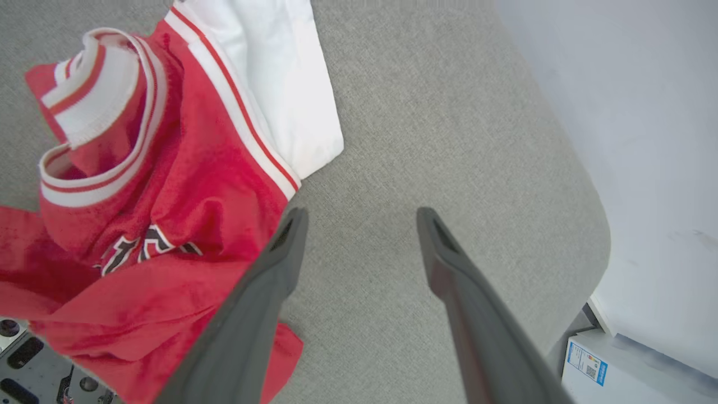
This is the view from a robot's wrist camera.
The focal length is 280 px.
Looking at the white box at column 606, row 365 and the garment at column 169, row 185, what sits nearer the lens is the garment.
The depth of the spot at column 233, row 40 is 181 mm.
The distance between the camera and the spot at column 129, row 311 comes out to 152 mm.
